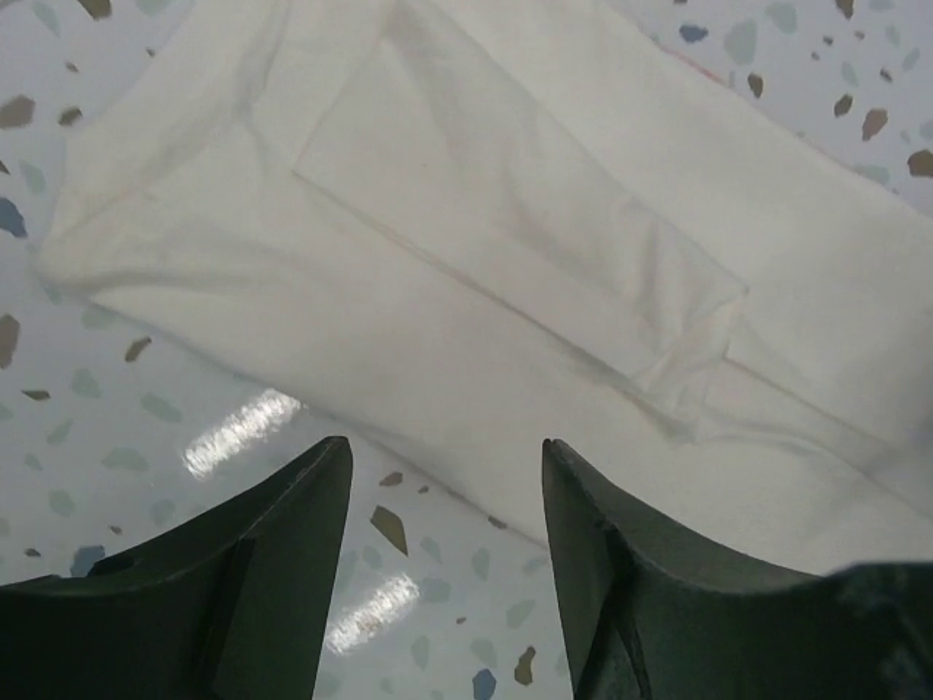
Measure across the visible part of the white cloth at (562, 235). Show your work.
True size ≈ 23.9 cm
Edges: (435, 474), (661, 52)
Apparent size = √((661 − 435)² + (474 − 52)²) = 479 px
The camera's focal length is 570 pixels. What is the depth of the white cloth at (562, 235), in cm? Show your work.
Distance = focal length × true size ÷ apparent size = 570 × 23.9 ÷ 479 = 28.4 cm
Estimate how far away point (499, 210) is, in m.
0.274
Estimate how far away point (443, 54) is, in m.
0.269
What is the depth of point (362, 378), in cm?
26.6
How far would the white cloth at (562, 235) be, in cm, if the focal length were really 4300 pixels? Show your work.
Distance = focal length × true size ÷ apparent size = 4300 × 23.9 ÷ 479 = 214.6 cm
